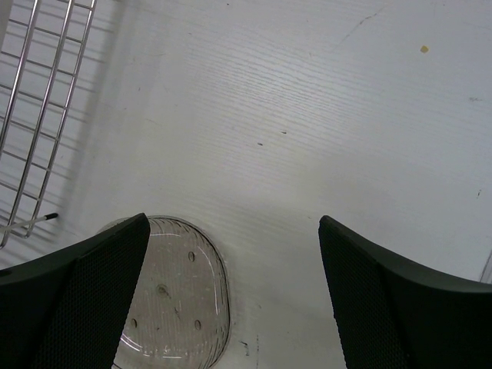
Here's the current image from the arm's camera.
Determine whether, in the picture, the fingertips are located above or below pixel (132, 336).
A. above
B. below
A.
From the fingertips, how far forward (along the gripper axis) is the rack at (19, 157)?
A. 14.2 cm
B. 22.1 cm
A.
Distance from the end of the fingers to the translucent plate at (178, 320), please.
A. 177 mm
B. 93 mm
A.
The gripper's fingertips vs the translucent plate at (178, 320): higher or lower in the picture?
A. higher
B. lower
A.
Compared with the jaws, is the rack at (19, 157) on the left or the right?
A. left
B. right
A.
